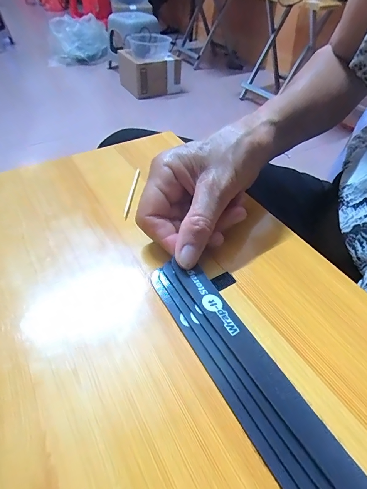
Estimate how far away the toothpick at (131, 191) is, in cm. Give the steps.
Endpoints: (138, 168), (124, 219)
True size ≈ 4.8 cm
Apparent size = √((138 − 124)² + (219 − 168)²) = 53 px
Focal length ≈ 300 px
Distance = focal length × true size ÷ apparent size = 300 × 4.8 ÷ 53 = 27.2 cm
